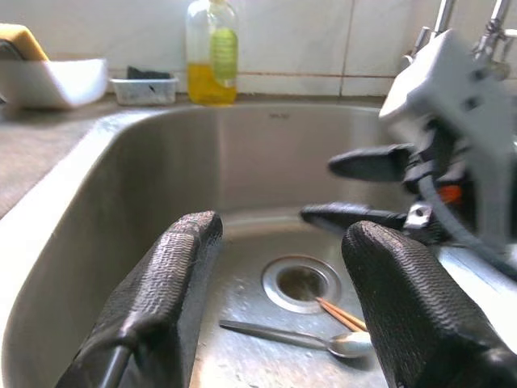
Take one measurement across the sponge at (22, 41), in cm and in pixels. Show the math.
True span ≈ 2.3 cm
Opposite edges: (16, 50), (31, 32)
Span in pixels = √((31 - 16)² + (50 - 32)²) = 23 px
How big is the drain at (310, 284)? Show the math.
True span ≈ 10.3 cm
Opposite edges: (262, 284), (339, 284)
Span in pixels = 339 - 262 = 77 px
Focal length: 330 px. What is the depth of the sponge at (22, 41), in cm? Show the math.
Depth = focal length · true span / span in pixels = 330 · 2.3 / 23 = 33.0 cm
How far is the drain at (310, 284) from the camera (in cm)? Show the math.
Depth = focal length · true span / span in pixels = 330 · 10.3 / 77 = 44.1 cm
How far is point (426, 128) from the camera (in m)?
0.158
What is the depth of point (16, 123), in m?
0.327
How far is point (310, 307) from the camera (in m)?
0.400
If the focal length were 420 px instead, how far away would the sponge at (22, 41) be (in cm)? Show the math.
Depth = focal length · true span / span in pixels = 420 · 2.3 / 23 = 42.0 cm
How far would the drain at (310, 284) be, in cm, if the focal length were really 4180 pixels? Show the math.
Depth = focal length · true span / span in pixels = 4180 · 10.3 / 77 = 559.1 cm
